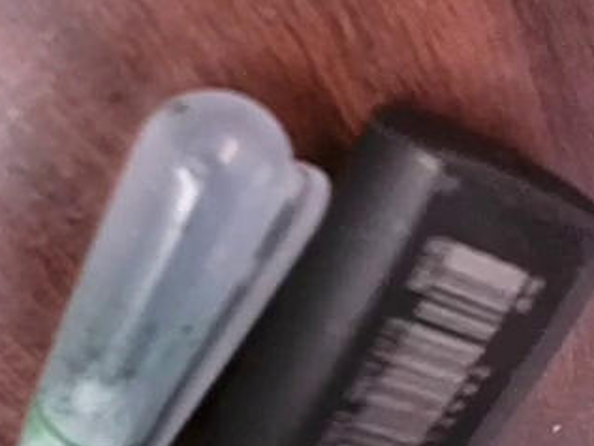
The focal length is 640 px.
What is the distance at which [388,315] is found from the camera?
0.052 m

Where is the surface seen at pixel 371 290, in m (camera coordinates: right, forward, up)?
(0.006, 0.051, -0.005)

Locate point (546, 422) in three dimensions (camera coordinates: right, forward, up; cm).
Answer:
(3.3, 7.5, -2.5)

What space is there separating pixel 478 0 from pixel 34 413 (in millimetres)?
55

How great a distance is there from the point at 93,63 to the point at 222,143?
13 millimetres

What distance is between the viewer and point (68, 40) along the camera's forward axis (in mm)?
46

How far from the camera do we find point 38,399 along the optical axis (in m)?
0.056

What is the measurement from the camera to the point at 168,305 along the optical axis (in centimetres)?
5.0

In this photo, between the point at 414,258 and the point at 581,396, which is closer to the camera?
the point at 414,258

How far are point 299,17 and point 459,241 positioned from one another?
2.2cm

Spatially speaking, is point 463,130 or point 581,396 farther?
point 581,396

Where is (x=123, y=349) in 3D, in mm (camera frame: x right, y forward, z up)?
(-14, 51, -10)

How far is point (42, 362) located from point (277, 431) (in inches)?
1.00

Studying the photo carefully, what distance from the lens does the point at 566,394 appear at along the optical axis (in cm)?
7.3

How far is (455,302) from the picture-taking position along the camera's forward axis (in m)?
0.053

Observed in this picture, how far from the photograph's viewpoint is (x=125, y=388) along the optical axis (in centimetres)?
5.3

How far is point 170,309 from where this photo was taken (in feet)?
0.164

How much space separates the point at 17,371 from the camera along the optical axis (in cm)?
6.1

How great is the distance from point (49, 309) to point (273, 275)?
0.023m

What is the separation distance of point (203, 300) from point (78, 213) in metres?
0.014

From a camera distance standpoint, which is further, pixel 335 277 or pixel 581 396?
pixel 581 396
